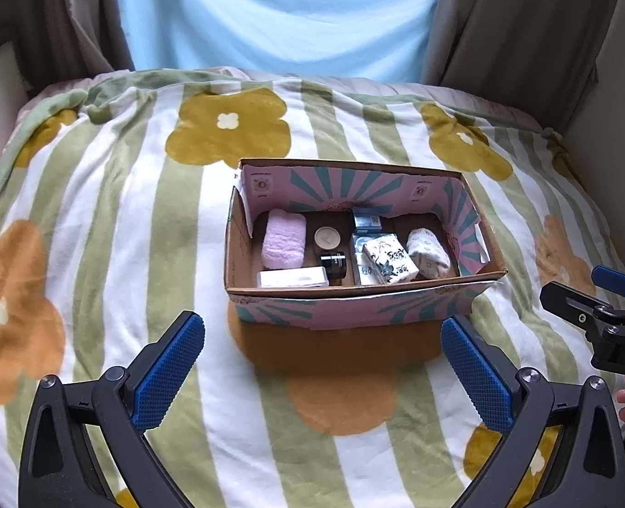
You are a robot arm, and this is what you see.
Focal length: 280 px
Roughly how far is the spot at pixel (157, 312) from the spot at pixel (246, 28) in the actual scene? Give it in centimetres.
Answer:
~88.6cm
Find the depth of the spot at pixel (246, 28). Give it in centimetres.
Answer:
~68.7cm
Figure out whether the spot at pixel (473, 181) or the spot at pixel (157, 312) is nearer the camera.
Answer:
the spot at pixel (157, 312)
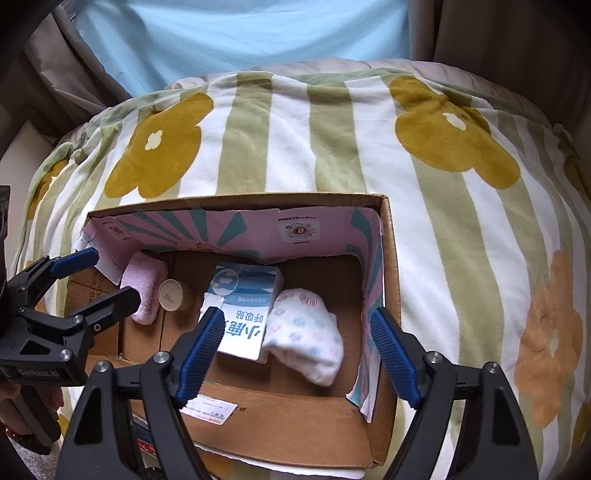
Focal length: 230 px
Roughly how far is the spot at pixel (307, 369) from the spot at pixel (286, 244) in the actual scene? Give it in centimetres.
Answer:
~10.5cm
Find the depth of the spot at pixel (307, 369). Give it in centimetres.
Answer:
~16.3cm
Figure out whether the spot at pixel (286, 244) or the spot at pixel (387, 308) is nearer the camera.
Answer:
the spot at pixel (387, 308)
